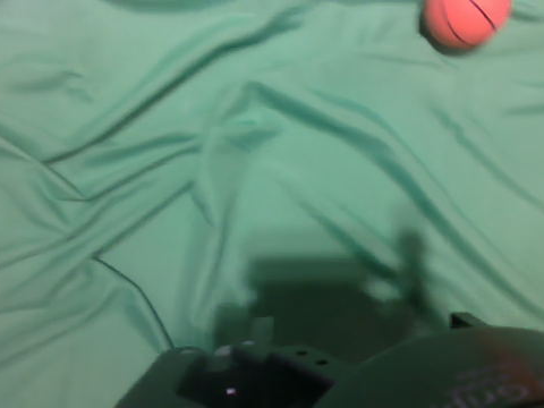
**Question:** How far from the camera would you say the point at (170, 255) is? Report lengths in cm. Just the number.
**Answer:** 41.7

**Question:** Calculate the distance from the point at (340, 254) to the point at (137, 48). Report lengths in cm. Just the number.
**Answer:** 23.2

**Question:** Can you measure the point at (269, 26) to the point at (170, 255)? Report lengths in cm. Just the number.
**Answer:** 19.9

